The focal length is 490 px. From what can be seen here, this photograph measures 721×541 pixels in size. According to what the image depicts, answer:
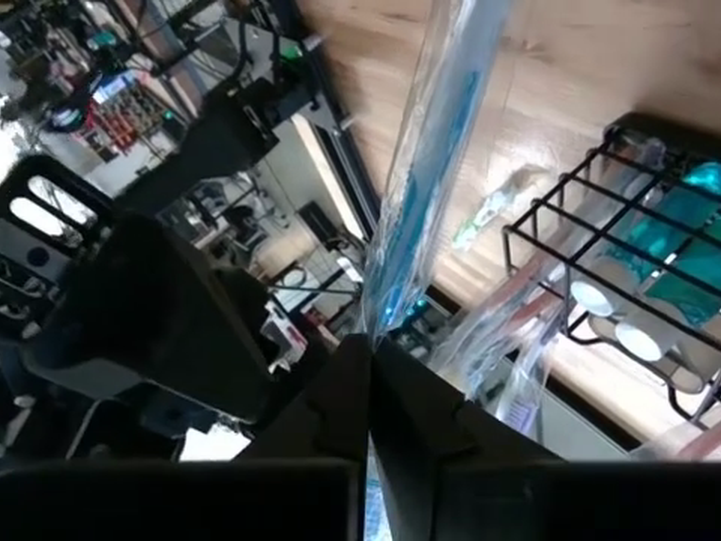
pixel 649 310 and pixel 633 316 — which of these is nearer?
pixel 649 310

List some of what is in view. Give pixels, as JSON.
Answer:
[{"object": "wrapped blue toothbrush", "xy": [428, 181]}]

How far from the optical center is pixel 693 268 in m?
0.223

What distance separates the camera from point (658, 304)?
0.742 feet

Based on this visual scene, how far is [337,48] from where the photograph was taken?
50.3cm

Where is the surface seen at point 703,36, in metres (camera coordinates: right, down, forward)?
(0.152, -0.104, 0.224)

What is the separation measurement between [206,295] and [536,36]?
0.259 meters

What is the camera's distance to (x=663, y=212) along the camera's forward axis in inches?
9.48

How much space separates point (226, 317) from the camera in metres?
0.136

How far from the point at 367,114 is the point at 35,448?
1.525 feet

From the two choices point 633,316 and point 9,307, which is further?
point 633,316

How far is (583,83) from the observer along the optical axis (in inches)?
11.48

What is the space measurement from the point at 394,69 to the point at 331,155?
0.831ft

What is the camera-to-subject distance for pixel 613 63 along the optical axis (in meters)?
0.267

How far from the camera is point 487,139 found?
1.326 feet

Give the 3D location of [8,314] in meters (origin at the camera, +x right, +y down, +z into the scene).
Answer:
(-0.113, 0.014, 0.149)

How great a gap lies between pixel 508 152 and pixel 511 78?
70mm

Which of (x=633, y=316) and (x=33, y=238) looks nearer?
(x=33, y=238)
